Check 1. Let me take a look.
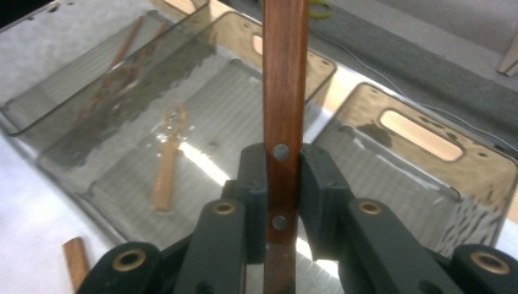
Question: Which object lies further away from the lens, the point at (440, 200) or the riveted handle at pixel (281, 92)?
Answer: The point at (440, 200)

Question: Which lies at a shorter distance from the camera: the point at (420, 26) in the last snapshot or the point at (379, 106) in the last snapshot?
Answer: The point at (379, 106) in the last snapshot

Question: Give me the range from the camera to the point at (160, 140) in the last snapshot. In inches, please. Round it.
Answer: 13 inches

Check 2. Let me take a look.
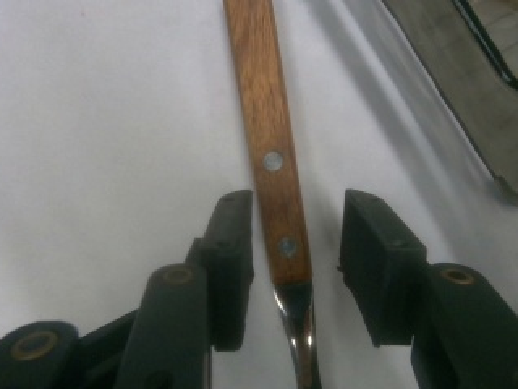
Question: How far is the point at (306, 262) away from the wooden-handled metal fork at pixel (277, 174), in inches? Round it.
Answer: 1 inch

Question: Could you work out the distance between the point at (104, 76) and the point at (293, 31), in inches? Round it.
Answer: 3 inches

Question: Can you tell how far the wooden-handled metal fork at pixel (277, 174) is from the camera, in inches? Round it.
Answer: 4 inches

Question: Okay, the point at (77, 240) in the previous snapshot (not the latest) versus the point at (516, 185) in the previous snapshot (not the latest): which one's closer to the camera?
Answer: The point at (516, 185) in the previous snapshot (not the latest)

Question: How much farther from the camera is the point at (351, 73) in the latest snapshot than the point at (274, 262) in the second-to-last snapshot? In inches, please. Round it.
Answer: 1 inch

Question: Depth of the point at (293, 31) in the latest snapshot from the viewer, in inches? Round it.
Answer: 5 inches

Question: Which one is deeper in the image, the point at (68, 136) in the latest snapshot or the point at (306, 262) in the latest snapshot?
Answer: The point at (68, 136) in the latest snapshot

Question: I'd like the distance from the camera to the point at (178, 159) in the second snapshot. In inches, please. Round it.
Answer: 5 inches

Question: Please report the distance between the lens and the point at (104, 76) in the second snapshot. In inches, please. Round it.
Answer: 5 inches

